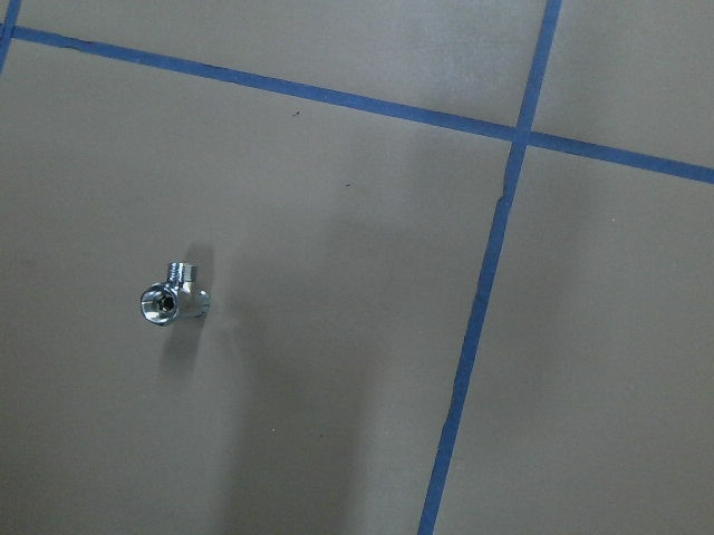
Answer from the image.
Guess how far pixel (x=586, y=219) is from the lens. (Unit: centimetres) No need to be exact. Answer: 36
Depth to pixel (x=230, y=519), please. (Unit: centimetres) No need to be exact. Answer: 37
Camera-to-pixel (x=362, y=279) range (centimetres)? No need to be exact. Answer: 37
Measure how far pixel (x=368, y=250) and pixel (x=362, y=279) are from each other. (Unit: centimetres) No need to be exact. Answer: 2
